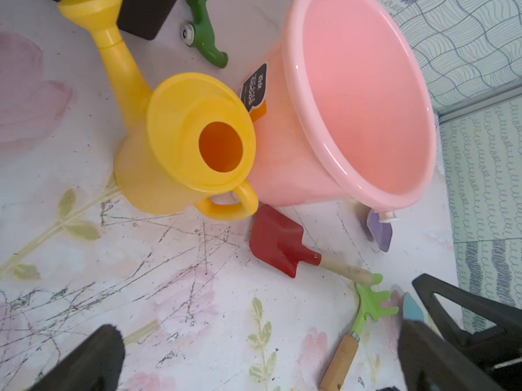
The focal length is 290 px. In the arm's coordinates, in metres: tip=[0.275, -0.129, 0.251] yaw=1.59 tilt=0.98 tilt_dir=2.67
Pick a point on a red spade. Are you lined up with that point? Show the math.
Red spade: pixel (278, 246)
Going straight down, the gripper lands at: (117, 307)
Offset right in the picture ≈ 0.184 m
Offset up in the picture ≈ 0.064 m
Picture right, in the arm's axes = (cos(yaw), sin(yaw)) = (cos(1.59), sin(1.59)) = (-0.019, 1.000)
Picture up, in the arm's axes = (-sin(yaw), cos(yaw)) = (-1.000, -0.019)
Move = offset right × picture right + offset up × picture up = 0.184 × (-0.019, 1.000) + 0.064 × (-1.000, -0.019) = (-0.067, 0.183) m
Target = tip + move = (0.275, -0.129) + (-0.067, 0.183) = (0.208, 0.054) m
Length of the move = √((-0.067)² + 0.183²) = 0.195 m
Lined up (within 0.02 m)? 0.195 ≥ 0.02, so no
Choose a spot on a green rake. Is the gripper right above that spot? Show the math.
Green rake: pixel (369, 308)
Going straight down, the gripper lands at: (117, 307)
Offset right in the picture ≈ 0.371 m
Offset up in the picture ≈ -0.012 m
Picture right, in the arm's axes = (cos(yaw), sin(yaw)) = (cos(1.59), sin(1.59)) = (-0.019, 1.000)
Picture up, in the arm's axes = (-sin(yaw), cos(yaw)) = (-1.000, -0.019)
Move = offset right × picture right + offset up × picture up = 0.371 × (-0.019, 1.000) + (-0.012) × (-1.000, -0.019) = (0.005, 0.371) m
Target = tip + move = (0.275, -0.129) + (0.005, 0.371) = (0.280, 0.242) m
Length of the move = √(0.005² + 0.371²) = 0.371 m
Lined up (within 0.02 m)? 0.371 ≥ 0.02, so no
